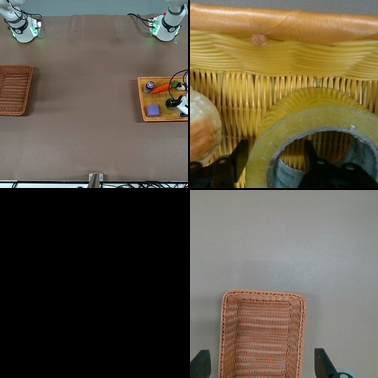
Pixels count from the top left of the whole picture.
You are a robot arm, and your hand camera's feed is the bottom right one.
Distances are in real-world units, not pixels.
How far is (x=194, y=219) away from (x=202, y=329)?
0.35m

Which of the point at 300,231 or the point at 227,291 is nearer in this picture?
the point at 227,291

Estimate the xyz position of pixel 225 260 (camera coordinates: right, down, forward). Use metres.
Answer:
(-0.189, -0.075, 0.558)

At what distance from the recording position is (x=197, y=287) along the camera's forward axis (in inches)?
21.77

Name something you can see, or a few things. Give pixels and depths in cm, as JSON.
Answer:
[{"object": "basket", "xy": [263, 293], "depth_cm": 52.1}]

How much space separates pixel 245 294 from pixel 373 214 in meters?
0.48

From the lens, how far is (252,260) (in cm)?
56.4

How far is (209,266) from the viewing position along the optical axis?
0.56 meters

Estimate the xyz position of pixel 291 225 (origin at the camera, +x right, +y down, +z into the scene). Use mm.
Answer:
(23, -187, 571)

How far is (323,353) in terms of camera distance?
13.8 centimetres

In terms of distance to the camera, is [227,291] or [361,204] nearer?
[227,291]

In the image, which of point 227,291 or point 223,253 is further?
point 223,253

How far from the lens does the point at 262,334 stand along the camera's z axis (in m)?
0.57

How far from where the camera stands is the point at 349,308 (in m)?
0.59

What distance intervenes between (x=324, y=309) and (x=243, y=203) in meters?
0.43

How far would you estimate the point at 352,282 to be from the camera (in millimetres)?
588

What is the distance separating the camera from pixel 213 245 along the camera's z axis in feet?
1.82

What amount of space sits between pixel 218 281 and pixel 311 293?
303 millimetres
